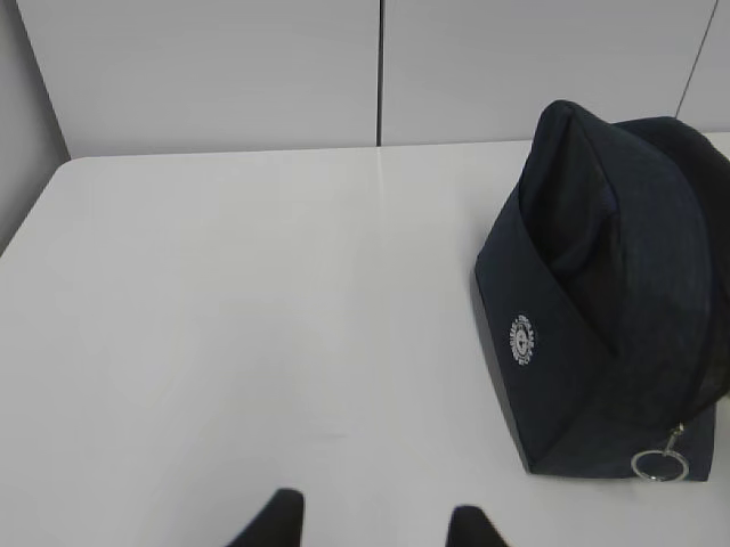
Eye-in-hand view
Query: Compute the depth of the surface at (692, 506) in camera coordinates. Give it in centimeters.
Result: 34.2 centimetres
Query: Tell me the distance from the camera to the surface at (104, 86). Give it in centimeters.
Result: 57.5 centimetres
Query: So how far away from us is the surface at (376, 223) in this picture? Give it in centimeters.
Result: 53.1 centimetres
Query: How far away does the surface at (26, 225) sit from the point where this was shot? Give it in centimeters.
Result: 51.5 centimetres
Query: Please tell me the depth of the surface at (88, 51) as seen from the camera. Give it in centimeters.
Result: 55.0 centimetres
Query: Give the depth of the surface at (678, 475) relative to the camera. Give it in centimeters.
Result: 33.8 centimetres
Query: depth of the surface at (274, 305)
Give it in centimeters.
Result: 45.0 centimetres
Query: If you measured straight from the surface at (26, 225) to the surface at (692, 506) with a ruler, what would you get? Give it in centimeters.
Result: 56.7 centimetres
